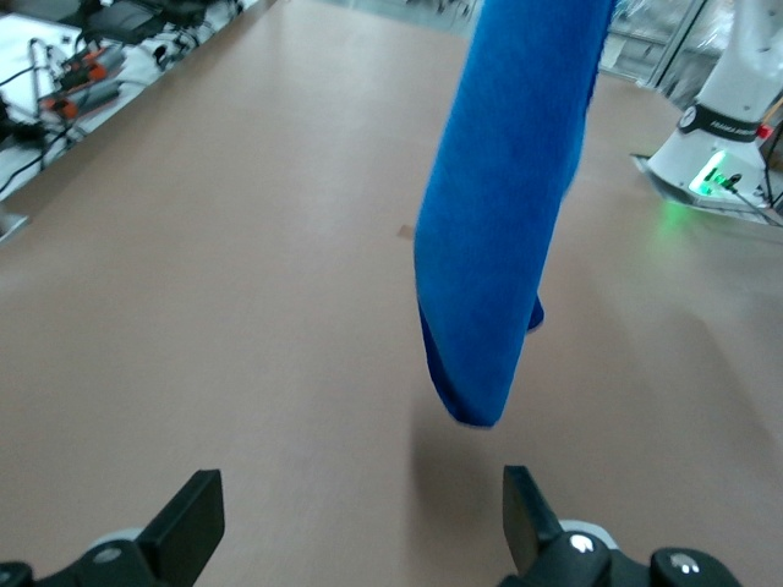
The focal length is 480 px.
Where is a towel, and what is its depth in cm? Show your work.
Position in the image: (507, 208)
Endpoints: (426, 186), (557, 216)
Size in pixels = √((557 - 426)² + (216 - 186)²) = 134 px
Physical size ≈ 6.5 cm
Distance from the camera = focal length × physical size / size in pixels = 480 × 6.5 / 134 = 23.3 cm
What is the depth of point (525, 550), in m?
0.123
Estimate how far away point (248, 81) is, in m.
0.923
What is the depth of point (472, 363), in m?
0.258
